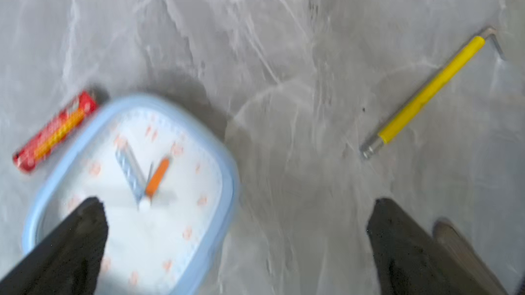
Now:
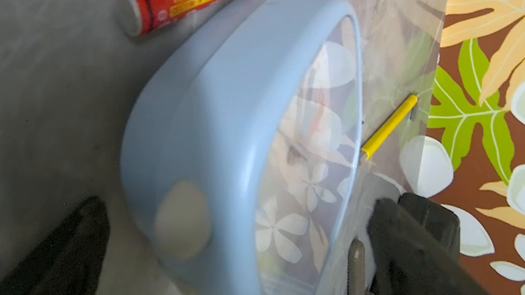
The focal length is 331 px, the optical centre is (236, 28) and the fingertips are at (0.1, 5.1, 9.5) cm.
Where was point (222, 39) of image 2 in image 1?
[54, 167]
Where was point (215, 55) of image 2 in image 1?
[47, 176]
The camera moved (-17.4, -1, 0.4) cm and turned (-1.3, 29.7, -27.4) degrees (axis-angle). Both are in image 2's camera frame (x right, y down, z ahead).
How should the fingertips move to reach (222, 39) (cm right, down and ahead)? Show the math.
Same point in image 1: (54, 167)
Lens distortion: small
Without the rotation = (54, 167) rotated by (1.3, -29.7, 27.4) degrees = (-395, 25)
Shift in x = -395 − 222 = -617 px
Pixels from centre = -395 − 236 = -631 px
Depth = (focal length × move right − pixels from centre × move ahead) ÷ shift = (331 × (-17.4) − (-631) × 0.4) ÷ (-617) = (-5759.4 − (-252.4)) ÷ (-617) = -5507 ÷ (-617) = 8.9 cm
Right of the camera = (x − centre x) × depth ÷ focal length = (222 − 236) × 8.9 ÷ 331 = -0.4 cm
Down from the camera = (y − centre y) × depth ÷ focal length = (39 − 28) × 8.9 ÷ 331 = 0.3 cm
Offset = (right, down, depth) − fingertips = (-0.4, 0.3, 8.9) − (0.1, 5.1, 9.5) = (-0.5, -4.8, -0.6) cm
Between the fingers? no
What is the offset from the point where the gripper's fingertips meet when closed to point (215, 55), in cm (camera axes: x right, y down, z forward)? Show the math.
Same point in image 1: (47, 176)
Lens distortion: small
Without the rotation = (47, 176) rotated by (1.3, -29.7, 27.4) degrees = (-427, 34)
Shift in x = -427 − 215 = -642 px
Pixels from centre = -427 − 236 = -663 px
Depth = (focal length × move right − pixels from centre × move ahead) ÷ shift = (331 × (-17.4) − (-663) × 0.4) ÷ (-642) = (-5759.4 − (-265.2)) ÷ (-642) = -5494.2 ÷ (-642) = 8.6 cm
Right of the camera = (x − centre x) × depth ÷ focal length = (215 − 236) × 8.6 ÷ 331 = -0.5 cm
Down from the camera = (y − centre y) × depth ÷ focal length = (55 − 28) × 8.6 ÷ 331 = 0.7 cm
Offset = (right, down, depth) − fingertips = (-0.5, 0.7, 8.6) − (0.1, 5.1, 9.5) = (-0.6, -4.4, -0.9) cm
Between the fingers? no
